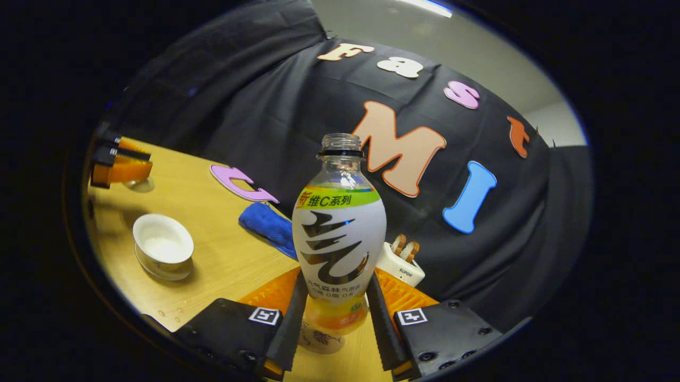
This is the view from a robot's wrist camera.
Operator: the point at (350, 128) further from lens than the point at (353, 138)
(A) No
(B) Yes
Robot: (B) Yes
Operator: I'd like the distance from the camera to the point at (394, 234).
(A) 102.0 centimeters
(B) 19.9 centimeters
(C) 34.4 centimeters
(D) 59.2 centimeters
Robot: (D) 59.2 centimeters
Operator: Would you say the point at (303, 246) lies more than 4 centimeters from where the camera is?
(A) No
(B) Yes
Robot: (B) Yes
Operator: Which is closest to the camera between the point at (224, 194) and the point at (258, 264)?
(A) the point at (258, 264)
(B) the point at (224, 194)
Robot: (A) the point at (258, 264)
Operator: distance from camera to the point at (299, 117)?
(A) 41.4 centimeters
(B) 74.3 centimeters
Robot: (B) 74.3 centimeters
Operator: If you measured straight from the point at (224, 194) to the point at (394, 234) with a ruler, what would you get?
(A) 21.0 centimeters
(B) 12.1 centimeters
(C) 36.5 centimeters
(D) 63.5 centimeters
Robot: (D) 63.5 centimeters
